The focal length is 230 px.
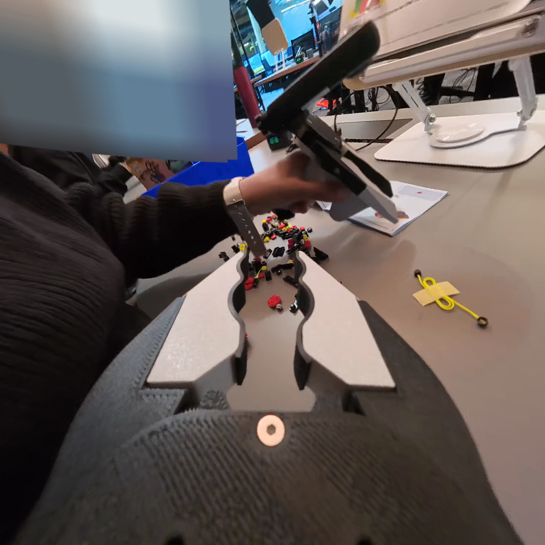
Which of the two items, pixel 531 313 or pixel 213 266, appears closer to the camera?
pixel 531 313

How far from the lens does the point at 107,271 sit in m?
0.25

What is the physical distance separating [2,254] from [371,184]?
334 millimetres

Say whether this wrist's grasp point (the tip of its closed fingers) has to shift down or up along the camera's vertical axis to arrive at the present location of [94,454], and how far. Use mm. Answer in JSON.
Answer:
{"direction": "down", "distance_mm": 54}

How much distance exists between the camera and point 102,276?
0.776 ft

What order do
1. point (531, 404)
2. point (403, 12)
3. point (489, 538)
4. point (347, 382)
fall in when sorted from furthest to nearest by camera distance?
point (403, 12) > point (531, 404) > point (347, 382) > point (489, 538)

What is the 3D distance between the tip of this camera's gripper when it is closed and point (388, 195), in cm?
23.8

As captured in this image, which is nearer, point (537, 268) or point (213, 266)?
point (537, 268)

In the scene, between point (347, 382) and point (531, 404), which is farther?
point (531, 404)

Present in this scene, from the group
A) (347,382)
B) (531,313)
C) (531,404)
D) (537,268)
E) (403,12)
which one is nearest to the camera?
(347,382)

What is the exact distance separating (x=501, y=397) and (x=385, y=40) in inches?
17.12

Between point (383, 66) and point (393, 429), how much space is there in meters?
0.44

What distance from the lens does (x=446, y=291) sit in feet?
0.69

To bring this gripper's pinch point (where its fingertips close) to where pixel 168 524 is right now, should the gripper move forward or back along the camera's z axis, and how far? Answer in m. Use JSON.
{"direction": "back", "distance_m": 0.114}

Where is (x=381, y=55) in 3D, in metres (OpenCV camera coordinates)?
(0.155, -0.307, 0.324)

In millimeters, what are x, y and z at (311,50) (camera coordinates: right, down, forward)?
(350, -1989, 2053)

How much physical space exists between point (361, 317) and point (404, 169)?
403 mm

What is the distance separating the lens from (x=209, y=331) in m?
0.08

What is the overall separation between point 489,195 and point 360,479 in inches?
14.19

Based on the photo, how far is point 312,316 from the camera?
0.09 meters

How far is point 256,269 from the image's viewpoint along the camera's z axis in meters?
0.34

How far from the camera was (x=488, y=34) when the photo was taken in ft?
0.75

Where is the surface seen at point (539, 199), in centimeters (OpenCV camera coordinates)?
(28.5, -7.8, 24.5)

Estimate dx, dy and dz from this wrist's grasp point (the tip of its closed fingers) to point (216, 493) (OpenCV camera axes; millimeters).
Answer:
(-10, 54, -111)

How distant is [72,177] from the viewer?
86.2 centimetres

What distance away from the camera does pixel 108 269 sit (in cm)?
25.2

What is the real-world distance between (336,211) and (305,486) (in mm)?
279
